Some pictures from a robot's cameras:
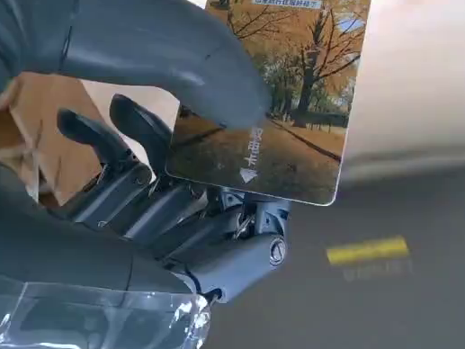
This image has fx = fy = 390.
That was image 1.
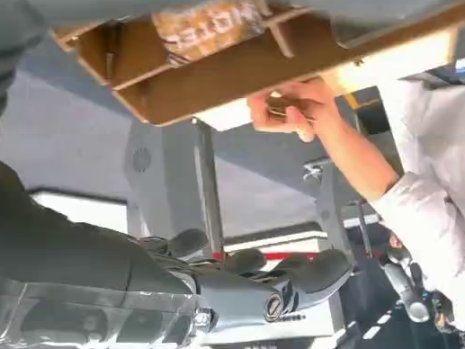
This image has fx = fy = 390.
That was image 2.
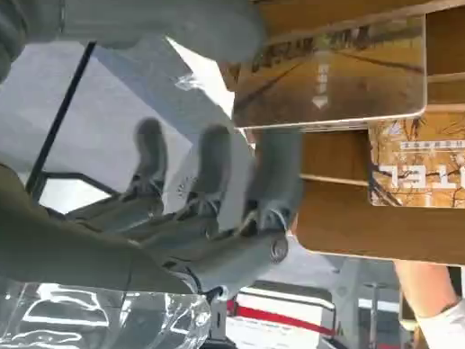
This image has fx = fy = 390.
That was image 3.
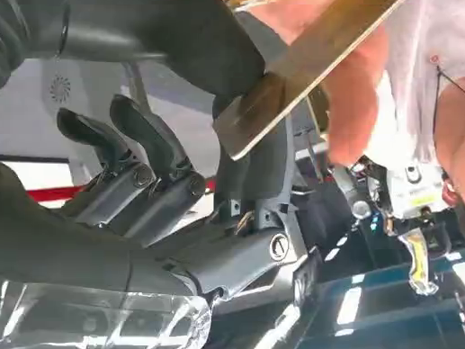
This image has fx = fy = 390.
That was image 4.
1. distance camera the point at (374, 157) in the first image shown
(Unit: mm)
414
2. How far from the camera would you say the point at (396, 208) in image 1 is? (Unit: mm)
383
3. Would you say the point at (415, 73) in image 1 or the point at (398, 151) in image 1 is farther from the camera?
point at (398, 151) in image 1
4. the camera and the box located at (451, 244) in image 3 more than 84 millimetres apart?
Yes.
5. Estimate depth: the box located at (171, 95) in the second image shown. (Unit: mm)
240
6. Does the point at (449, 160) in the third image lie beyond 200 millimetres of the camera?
No.
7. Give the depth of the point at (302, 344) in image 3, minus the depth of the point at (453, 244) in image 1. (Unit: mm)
3412
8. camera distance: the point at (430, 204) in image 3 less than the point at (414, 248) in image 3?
Yes.
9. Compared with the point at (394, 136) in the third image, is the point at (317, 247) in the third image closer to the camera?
No.
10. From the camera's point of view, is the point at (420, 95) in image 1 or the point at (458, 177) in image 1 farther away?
point at (458, 177) in image 1
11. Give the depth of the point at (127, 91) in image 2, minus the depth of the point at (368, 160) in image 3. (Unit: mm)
95
